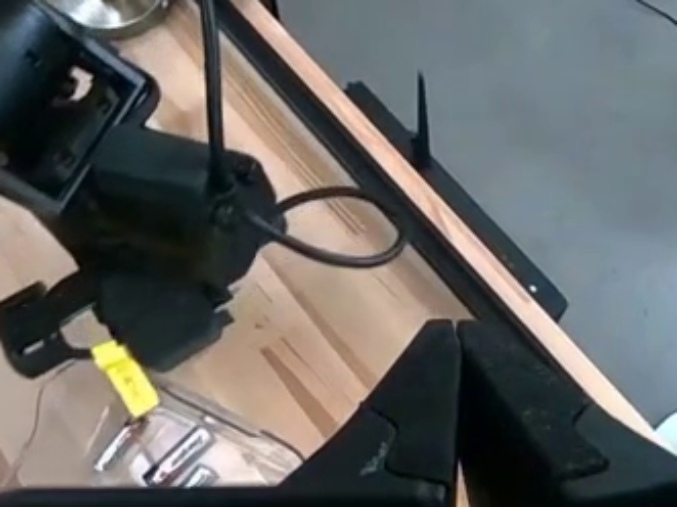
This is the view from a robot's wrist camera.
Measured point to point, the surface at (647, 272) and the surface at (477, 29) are 77.3 centimeters apart.
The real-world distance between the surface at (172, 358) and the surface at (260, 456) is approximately 13.5 centimeters.
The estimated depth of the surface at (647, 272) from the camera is 146.8 centimeters.
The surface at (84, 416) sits 48.7 centimeters from the camera.
